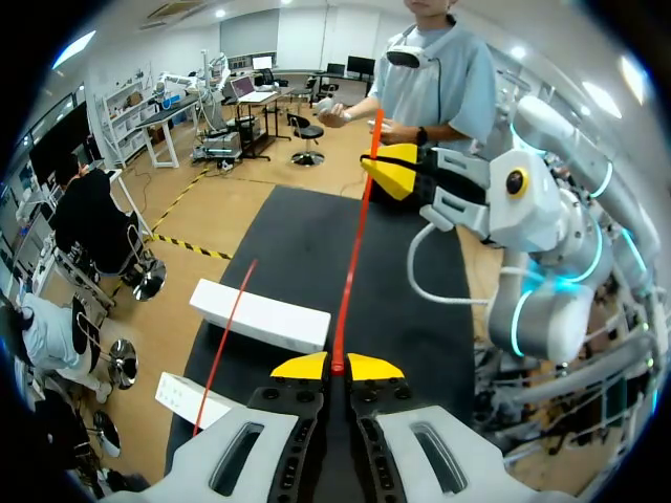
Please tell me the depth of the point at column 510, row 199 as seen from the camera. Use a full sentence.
From where the picture was taken, the point at column 510, row 199 is about 0.14 meters away.
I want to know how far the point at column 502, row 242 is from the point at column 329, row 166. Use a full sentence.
The vector from the point at column 502, row 242 to the point at column 329, row 166 has a length of 2.40 meters.
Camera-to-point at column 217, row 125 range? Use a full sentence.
From the viewpoint of this photo, the point at column 217, row 125 is 2.01 meters away.
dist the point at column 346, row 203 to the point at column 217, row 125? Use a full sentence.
As the crow flies, the point at column 346, row 203 to the point at column 217, row 125 is 2.43 meters.
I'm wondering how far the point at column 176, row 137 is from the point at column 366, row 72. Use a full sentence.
A straight line from the point at column 366, row 72 to the point at column 176, row 137 would be 3.70 meters long.
